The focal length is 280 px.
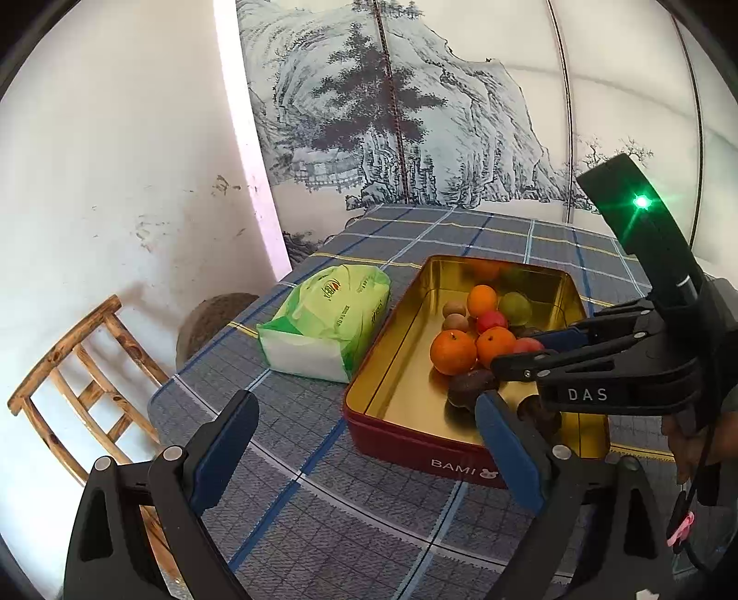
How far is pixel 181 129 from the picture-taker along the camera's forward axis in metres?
0.606

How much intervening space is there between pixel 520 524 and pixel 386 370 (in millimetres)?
169

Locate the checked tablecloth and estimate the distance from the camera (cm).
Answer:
[323, 499], 16.2 cm

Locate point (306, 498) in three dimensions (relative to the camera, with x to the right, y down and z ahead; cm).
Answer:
(-4.2, 12.8, 16.4)

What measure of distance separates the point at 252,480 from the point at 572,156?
93.0 centimetres

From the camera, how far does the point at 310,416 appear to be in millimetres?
225

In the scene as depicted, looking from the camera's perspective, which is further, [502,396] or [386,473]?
[502,396]

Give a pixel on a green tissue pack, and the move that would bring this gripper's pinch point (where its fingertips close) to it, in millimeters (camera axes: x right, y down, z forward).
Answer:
[325, 326], offset (-34, -25, 102)

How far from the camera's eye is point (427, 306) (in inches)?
13.04

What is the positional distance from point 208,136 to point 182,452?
40.18 inches

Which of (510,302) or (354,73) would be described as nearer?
(510,302)

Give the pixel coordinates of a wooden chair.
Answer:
(58, 353)

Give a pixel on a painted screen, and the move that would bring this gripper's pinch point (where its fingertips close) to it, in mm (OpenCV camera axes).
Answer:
[415, 116], offset (133, -576, 504)

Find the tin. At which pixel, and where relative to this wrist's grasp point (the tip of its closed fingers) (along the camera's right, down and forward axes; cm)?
(397,434), offset (1.8, 3.5, 2.4)

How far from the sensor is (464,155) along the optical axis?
0.662 meters

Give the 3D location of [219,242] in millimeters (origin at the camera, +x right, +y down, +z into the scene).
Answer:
(-510, -247, 866)

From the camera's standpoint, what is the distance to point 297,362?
0.819ft

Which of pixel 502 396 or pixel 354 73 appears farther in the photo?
pixel 354 73

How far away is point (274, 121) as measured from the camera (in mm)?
752

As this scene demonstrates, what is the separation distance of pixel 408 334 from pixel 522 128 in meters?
0.688

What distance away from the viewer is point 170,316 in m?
0.730

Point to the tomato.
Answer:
(527, 345)

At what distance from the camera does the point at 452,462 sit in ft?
0.485
